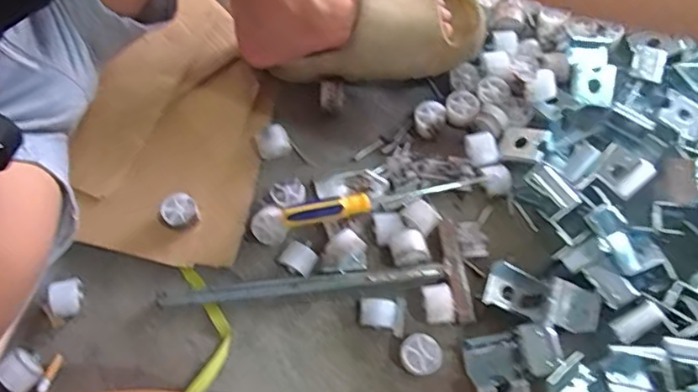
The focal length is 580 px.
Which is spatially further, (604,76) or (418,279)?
(604,76)

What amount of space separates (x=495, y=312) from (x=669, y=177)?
9.03 inches

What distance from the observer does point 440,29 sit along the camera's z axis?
0.624 m

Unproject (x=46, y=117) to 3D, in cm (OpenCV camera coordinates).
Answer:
(-25.6, -6.7, 49.4)

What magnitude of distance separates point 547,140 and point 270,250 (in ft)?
1.046

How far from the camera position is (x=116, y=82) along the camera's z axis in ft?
2.117

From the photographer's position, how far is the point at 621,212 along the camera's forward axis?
0.580 meters

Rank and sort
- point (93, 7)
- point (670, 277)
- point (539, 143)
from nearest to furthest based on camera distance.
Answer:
point (93, 7) → point (670, 277) → point (539, 143)

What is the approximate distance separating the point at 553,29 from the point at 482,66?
10.7cm

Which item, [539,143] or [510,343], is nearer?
[510,343]

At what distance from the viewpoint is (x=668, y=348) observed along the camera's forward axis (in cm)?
52.3

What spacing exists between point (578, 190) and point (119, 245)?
46.7 centimetres

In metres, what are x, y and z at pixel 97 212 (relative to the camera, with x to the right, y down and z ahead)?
(-0.256, 0.017, 0.595)

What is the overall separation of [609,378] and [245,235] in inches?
14.48

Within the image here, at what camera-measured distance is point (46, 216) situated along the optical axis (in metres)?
0.459

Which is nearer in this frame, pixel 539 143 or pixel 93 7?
pixel 93 7

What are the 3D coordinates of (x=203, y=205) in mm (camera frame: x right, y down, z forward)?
(-153, 10, 612)

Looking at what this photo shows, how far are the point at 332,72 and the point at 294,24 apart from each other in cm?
8.5

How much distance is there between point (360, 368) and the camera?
55.7 cm

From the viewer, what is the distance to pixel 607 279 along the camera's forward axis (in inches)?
22.20

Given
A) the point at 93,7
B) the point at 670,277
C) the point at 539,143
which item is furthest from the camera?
the point at 539,143

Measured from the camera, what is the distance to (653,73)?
674 mm

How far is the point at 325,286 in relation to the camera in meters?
0.580
